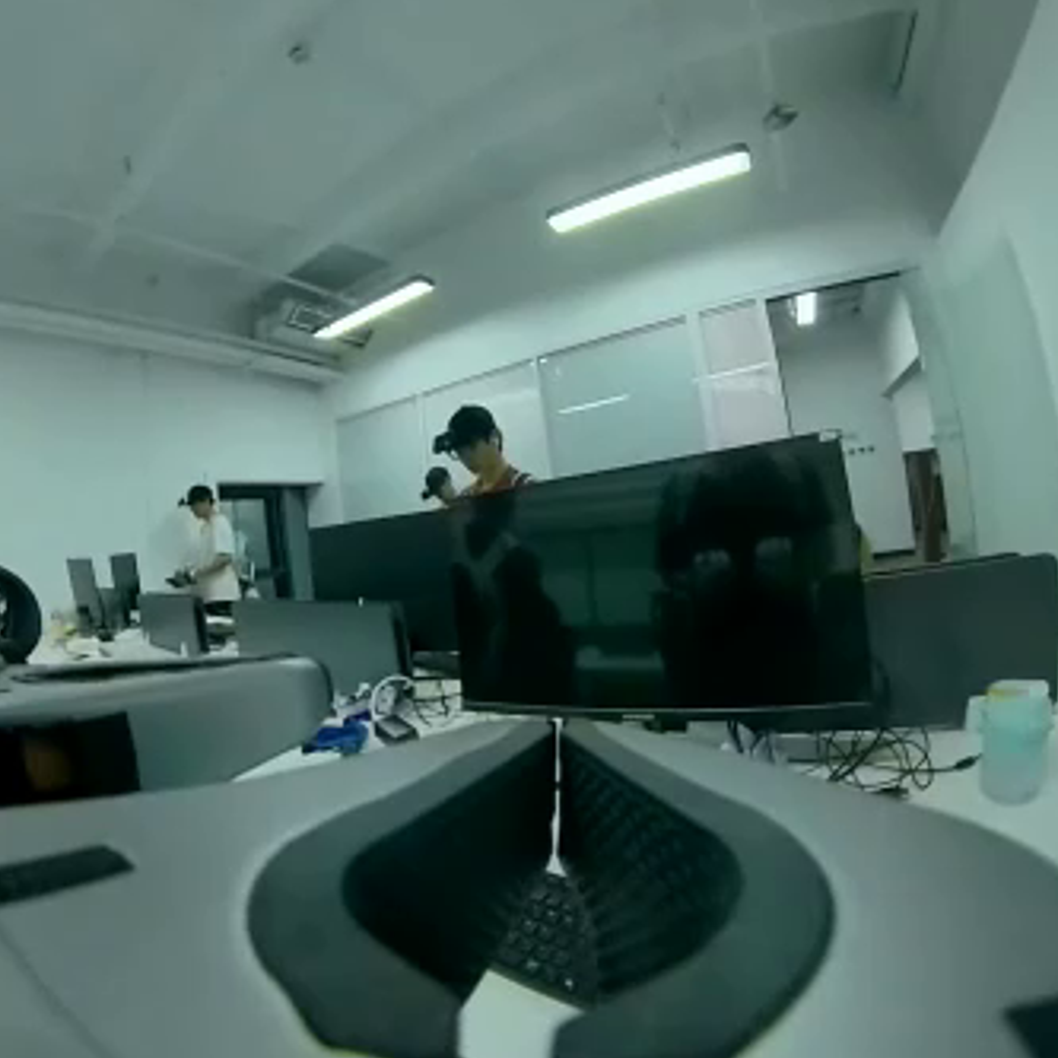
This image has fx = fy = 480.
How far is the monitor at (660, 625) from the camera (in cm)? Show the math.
Real size ~ 34.8 cm
Opposite edges: (644, 470), (670, 716)
Size in the image = sqrt((670 - 644)**2 + (716 - 470)**2) = 247 px
Depth = focal length * real size / size in the image = 480 * 34.8 / 247 = 67.6 cm
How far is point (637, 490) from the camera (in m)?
0.673
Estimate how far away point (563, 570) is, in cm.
70.4
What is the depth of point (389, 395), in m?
4.130
